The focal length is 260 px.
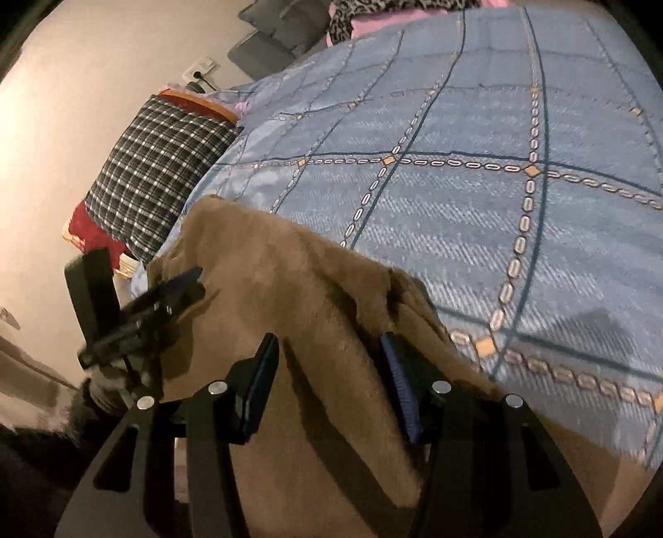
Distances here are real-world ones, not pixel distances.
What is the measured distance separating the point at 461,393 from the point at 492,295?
0.079 metres

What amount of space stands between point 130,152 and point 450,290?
0.816 meters

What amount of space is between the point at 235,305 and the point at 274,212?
0.149 meters

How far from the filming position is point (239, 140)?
56.6 centimetres

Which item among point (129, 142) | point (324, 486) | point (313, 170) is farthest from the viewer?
point (129, 142)

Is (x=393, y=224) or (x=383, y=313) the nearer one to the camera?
(x=383, y=313)

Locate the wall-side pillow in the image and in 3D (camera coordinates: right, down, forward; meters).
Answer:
(153, 174), at (-0.462, -0.266, 0.526)

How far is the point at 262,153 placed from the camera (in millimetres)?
418

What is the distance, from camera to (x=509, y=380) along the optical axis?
3.79 inches

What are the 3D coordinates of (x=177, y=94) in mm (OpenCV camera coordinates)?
(-549, -659, 635)

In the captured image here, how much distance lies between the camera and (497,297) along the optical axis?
0.120 meters

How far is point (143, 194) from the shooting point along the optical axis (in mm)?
520

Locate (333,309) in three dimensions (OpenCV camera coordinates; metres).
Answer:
(0.003, 0.019, 0.133)

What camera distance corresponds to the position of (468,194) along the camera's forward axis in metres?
0.157

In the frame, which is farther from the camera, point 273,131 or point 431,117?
point 273,131

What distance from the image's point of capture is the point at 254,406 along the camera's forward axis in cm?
7.4

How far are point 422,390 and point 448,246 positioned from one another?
10.7 cm

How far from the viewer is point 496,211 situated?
0.139m
